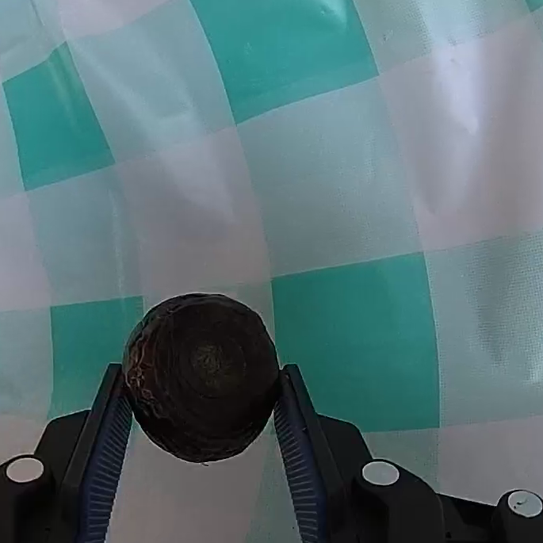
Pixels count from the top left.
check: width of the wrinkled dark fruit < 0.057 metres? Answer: yes
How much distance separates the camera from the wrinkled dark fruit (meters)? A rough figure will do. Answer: It's about 0.11 metres away.
